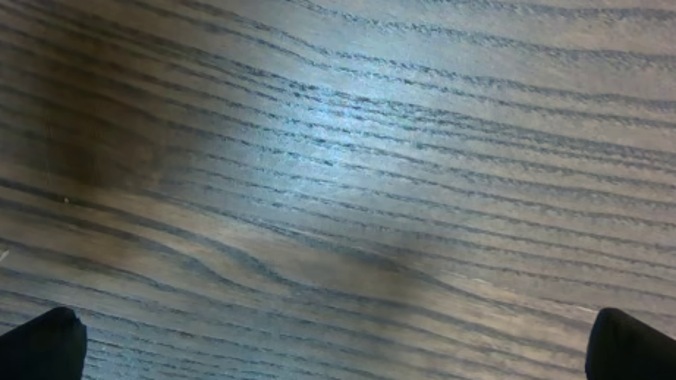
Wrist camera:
Who's farther from the camera here, the point at (x=44, y=364) or the point at (x=150, y=352)?
point at (x=150, y=352)

How much distance separates the camera from the point at (x=74, y=304)? (Unit: cm) Number only.
12.5

Say the depth of the point at (x=313, y=241). (Unit: cm) Number only.
13.7

Along the viewing direction, how far away is the point at (x=276, y=291)? (Unit: cm) Number only.
13.7

Guess how far the point at (x=32, y=85) is from the lens. (Unit: cm) Number only.
11.4

Camera distance of the point at (x=110, y=267)? (Unit: cm) Number only.
12.5

